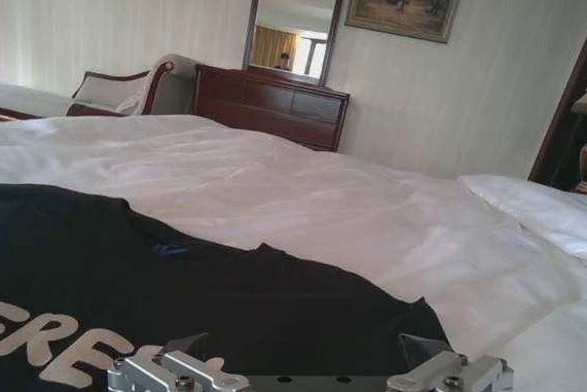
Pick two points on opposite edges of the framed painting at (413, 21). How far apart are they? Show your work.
Actual span: about 77.4 cm
Edges: (345, 21), (451, 21)
Span in the image = 451 - 345 = 106 px
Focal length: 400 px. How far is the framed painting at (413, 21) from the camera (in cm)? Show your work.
Depth = focal length * actual span / span in the image = 400 * 77.4 / 106 = 292.1 cm
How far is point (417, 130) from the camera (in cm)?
321.5
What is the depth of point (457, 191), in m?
1.142
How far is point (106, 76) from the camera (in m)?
3.396
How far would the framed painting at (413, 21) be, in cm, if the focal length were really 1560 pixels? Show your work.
Depth = focal length * actual span / span in the image = 1560 * 77.4 / 106 = 1139.1 cm
